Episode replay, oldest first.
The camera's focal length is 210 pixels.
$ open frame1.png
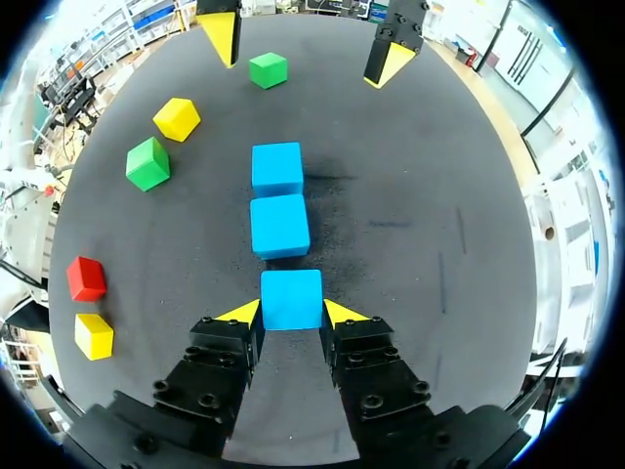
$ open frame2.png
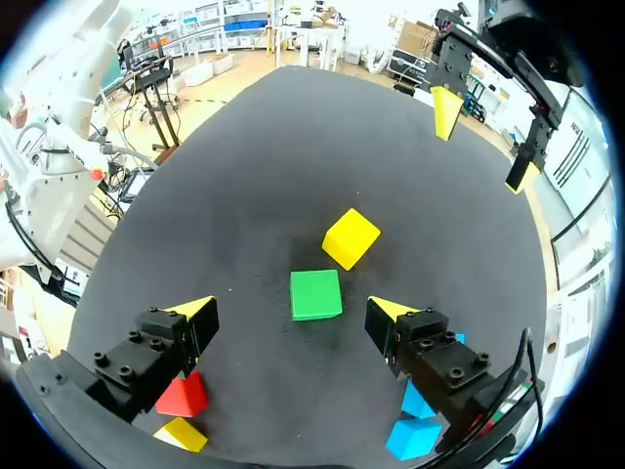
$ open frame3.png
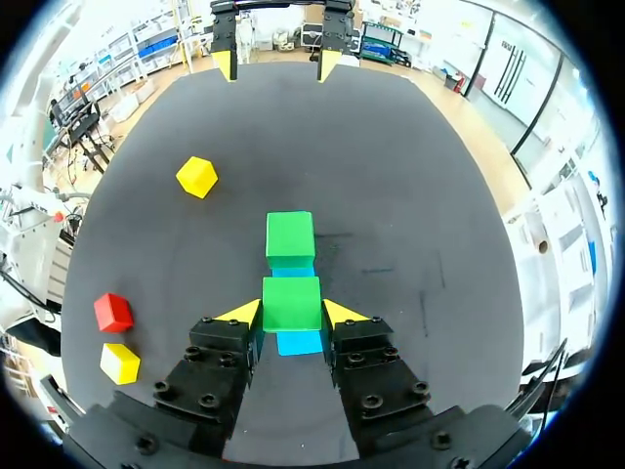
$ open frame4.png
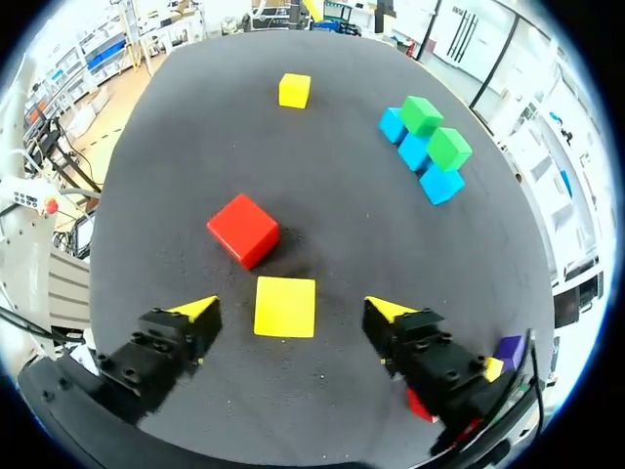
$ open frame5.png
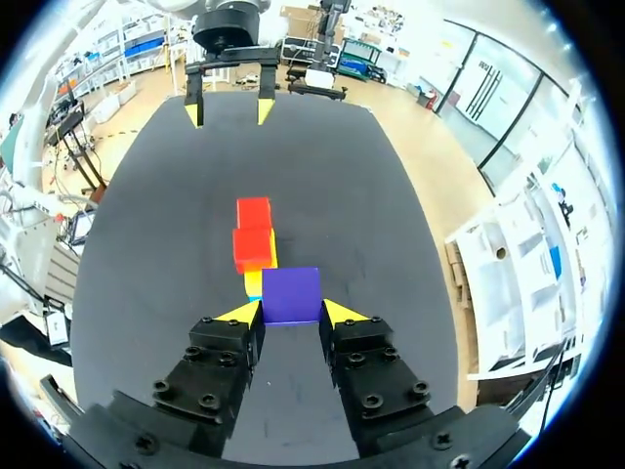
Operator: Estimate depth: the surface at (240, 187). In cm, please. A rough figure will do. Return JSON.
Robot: {"estimate_cm": 34}
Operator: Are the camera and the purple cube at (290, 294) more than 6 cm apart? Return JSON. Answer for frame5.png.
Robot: {"estimate": true}
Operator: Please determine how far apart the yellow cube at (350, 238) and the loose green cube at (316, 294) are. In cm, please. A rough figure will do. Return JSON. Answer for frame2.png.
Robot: {"estimate_cm": 5}
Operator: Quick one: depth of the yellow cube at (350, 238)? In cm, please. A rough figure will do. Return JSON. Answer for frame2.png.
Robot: {"estimate_cm": 14}
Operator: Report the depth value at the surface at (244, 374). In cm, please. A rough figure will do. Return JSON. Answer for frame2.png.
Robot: {"estimate_cm": 12}
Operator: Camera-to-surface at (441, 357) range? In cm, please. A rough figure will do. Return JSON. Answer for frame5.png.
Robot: {"estimate_cm": 24}
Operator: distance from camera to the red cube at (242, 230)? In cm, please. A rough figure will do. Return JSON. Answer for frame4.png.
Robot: {"estimate_cm": 11}
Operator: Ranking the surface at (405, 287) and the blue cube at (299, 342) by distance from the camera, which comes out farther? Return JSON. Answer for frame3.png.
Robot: {"estimate": "surface at (405, 287)"}
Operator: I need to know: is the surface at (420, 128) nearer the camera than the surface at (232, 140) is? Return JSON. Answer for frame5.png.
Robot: {"estimate": false}
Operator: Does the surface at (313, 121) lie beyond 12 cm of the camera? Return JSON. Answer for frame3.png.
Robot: {"estimate": true}
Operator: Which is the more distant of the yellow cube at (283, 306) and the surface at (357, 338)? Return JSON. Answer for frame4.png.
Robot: {"estimate": "surface at (357, 338)"}
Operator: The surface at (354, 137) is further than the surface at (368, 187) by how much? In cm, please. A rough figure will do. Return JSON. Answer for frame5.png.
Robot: {"estimate_cm": 9}
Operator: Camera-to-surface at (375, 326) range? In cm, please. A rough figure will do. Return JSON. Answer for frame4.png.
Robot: {"estimate_cm": 8}
